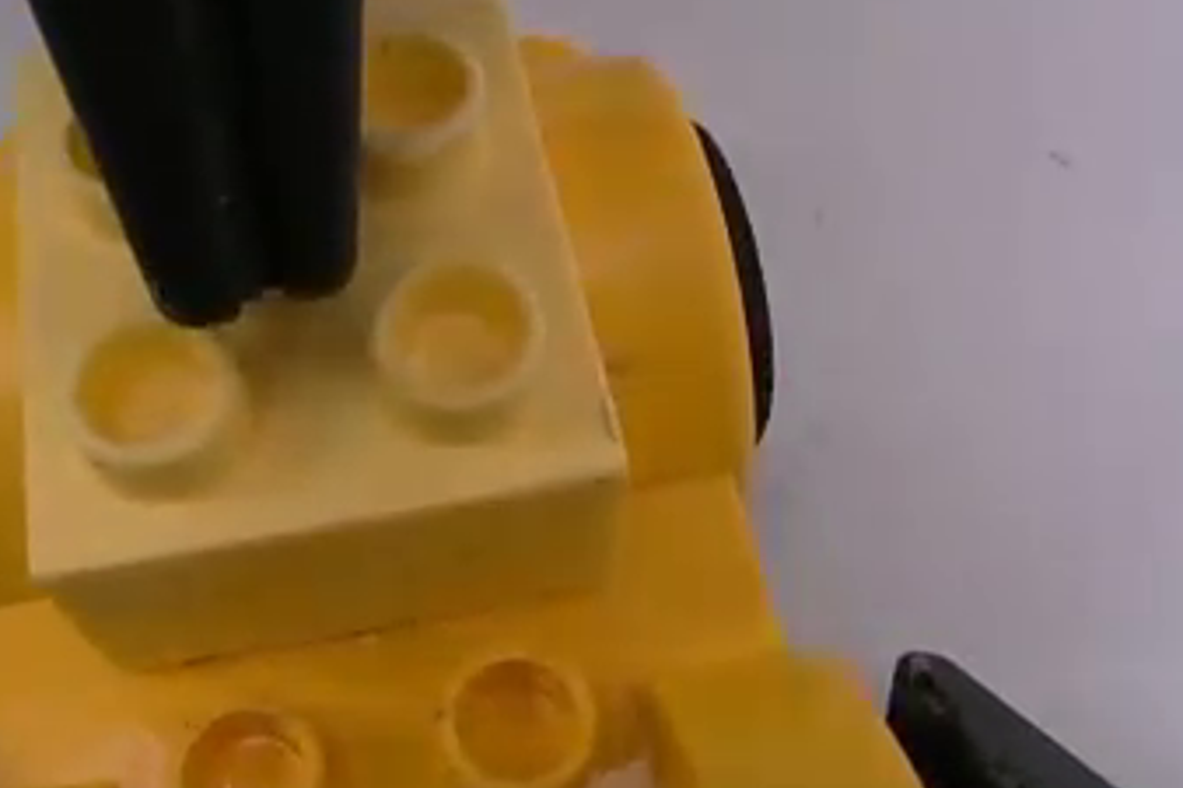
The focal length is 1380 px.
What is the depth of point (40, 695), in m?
0.086
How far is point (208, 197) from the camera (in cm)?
6.7
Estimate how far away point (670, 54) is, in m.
0.137
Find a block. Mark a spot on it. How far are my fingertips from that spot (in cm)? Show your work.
Where the fingertips would meet: at (437, 743), depth ~ 9.5 cm
Block: at (390, 453), depth ~ 7.5 cm
Ahead = object depth - fingertip depth = 7.5 - 9.5 = -2.0 cm
Right of the fingertips ~ -0.3 cm
Down from the fingertips ~ -2.3 cm
Distance = sqrt(ahead**2 + right**2 + down**2) = sqrt((-2.0)**2 + (-0.3)**2 + (-2.3)**2) = 3.1 cm
